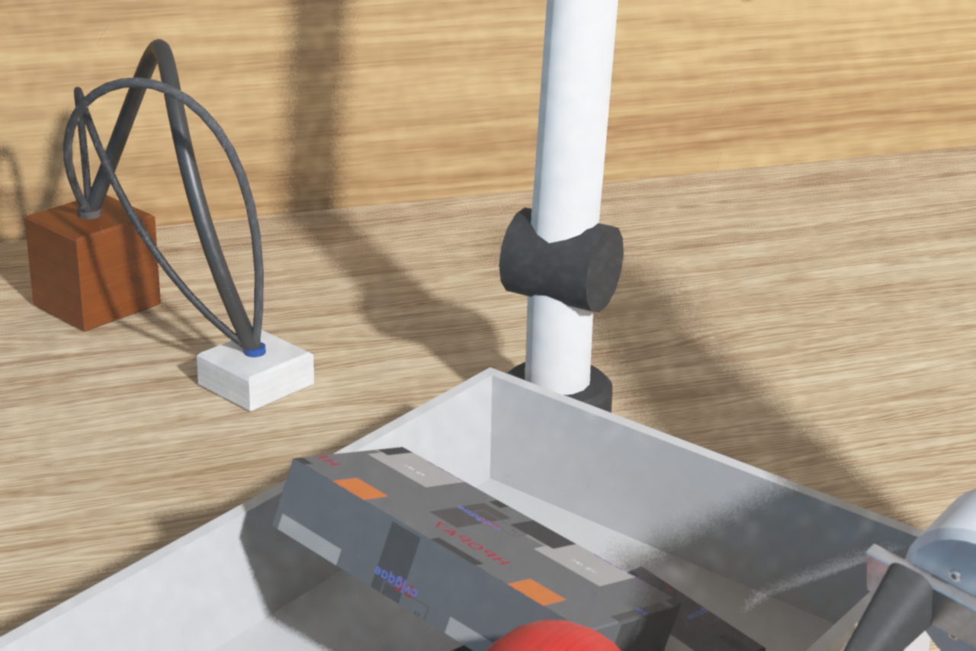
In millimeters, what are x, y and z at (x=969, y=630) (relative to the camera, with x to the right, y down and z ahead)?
(179, 113, 654)

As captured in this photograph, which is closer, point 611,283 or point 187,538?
point 187,538

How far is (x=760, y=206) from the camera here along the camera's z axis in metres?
1.527

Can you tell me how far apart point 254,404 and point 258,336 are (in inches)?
1.86

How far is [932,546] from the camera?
25.71 inches

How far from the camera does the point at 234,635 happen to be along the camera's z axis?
93.9 cm

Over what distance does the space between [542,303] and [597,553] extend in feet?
0.561

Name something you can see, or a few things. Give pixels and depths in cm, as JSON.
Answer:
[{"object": "box", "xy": [460, 552], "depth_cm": 82.2}]

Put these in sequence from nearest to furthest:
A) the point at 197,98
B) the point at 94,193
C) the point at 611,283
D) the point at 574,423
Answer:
1. the point at 574,423
2. the point at 611,283
3. the point at 94,193
4. the point at 197,98

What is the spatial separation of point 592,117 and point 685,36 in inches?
20.04

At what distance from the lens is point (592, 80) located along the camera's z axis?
3.441 ft

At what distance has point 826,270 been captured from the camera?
1.405 meters

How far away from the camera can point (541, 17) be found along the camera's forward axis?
148.9cm

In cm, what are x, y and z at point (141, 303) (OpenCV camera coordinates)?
(-25.8, -1.6, 130.7)

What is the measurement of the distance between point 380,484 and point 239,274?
533 mm

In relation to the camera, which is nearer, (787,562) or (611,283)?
(787,562)

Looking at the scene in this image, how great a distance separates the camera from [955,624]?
0.659 metres

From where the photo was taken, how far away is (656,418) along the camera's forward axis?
3.855ft
